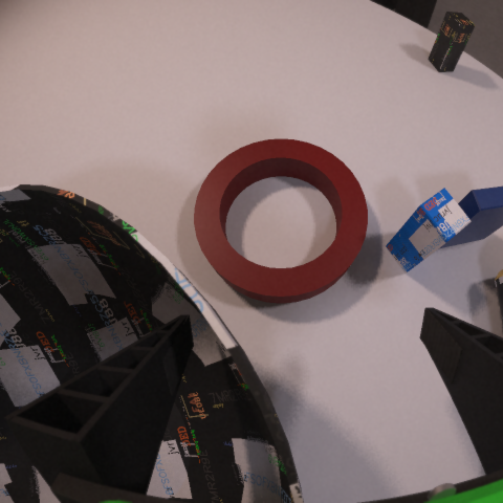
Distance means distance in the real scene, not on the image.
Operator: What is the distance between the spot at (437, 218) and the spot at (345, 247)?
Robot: 58 mm
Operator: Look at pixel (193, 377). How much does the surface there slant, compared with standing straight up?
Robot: 45°
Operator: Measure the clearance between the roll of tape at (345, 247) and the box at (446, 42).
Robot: 188 mm
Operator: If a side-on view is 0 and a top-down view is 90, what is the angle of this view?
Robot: 71°
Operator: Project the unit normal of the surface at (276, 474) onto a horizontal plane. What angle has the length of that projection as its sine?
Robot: 70°
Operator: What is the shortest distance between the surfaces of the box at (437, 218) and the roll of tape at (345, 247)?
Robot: 19 mm
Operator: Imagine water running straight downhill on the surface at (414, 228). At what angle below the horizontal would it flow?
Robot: 90°
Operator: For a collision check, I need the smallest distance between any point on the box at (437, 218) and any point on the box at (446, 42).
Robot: 197 mm
